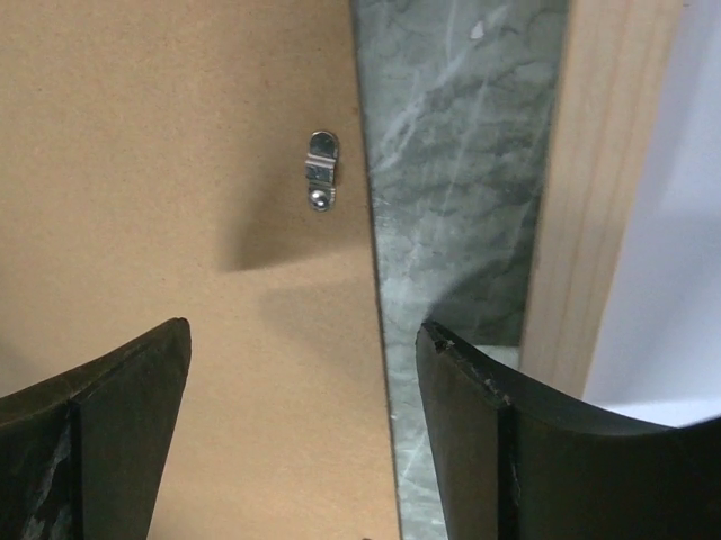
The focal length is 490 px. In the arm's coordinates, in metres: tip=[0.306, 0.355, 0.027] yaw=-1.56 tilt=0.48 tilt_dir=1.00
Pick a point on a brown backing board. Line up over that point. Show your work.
Brown backing board: at (620, 34)
Spot straight below the gripper: (321, 303)
Error right in the image ≈ 0.060 m
Error up in the image ≈ 0.086 m
Image right, in the arm's axes = (cos(yaw), sin(yaw)) = (cos(-1.56), sin(-1.56)) = (0.011, -1.000)
Image up, in the arm's axes = (-sin(yaw), cos(yaw)) = (1.000, 0.011)
Move = error right * image right + error up * image up = 0.060 * (0.011, -1.000) + 0.086 * (1.000, 0.011) = (0.087, -0.059) m
Target = tip + move = (0.306, 0.355) + (0.087, -0.059) = (0.393, 0.296) m
Distance to move = sqrt(0.087^2 + (-0.059)^2) = 0.105 m
Lined up before the move (within 0.02 m)? 0.105 >= 0.02, so no
